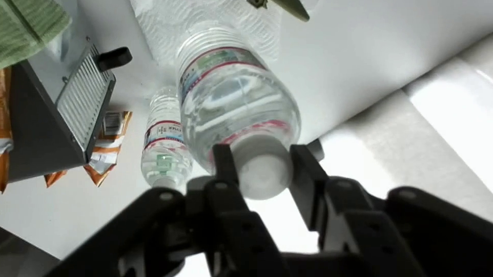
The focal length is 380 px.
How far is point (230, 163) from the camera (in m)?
0.148
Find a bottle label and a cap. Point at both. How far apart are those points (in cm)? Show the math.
Bottle label: pixel (165, 131), depth ≈ 46.7 cm
Cap: pixel (261, 154), depth ≈ 15.6 cm
Gap across the image ≈ 6.3 cm
Depth gap = 46.7 − 15.6 = 31.1 cm
Distance = √(gap across the image² + depth gap²) = √(6.3² + 31.1²) = 31.7 cm
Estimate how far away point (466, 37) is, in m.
0.530
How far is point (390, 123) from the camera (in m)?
0.554
